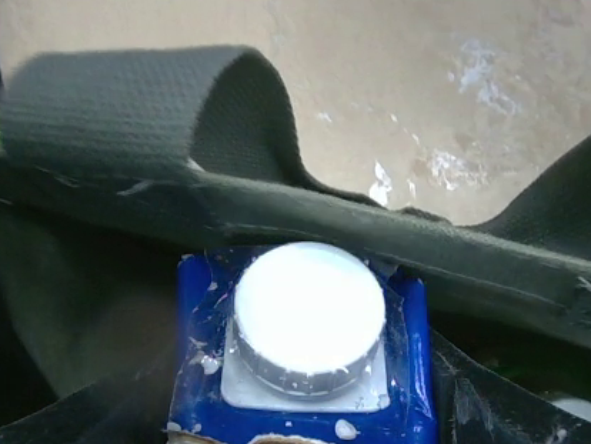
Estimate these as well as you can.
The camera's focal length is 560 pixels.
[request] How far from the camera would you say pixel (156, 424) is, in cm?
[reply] 9.8 centimetres.
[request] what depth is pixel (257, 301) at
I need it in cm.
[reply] 9.9 centimetres.
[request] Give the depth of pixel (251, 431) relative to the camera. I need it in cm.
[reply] 9.1 centimetres.
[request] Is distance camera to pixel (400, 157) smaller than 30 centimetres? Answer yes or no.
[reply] No.
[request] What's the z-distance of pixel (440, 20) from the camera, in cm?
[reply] 44.0 centimetres.
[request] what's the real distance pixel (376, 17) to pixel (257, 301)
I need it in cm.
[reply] 39.5 centimetres.
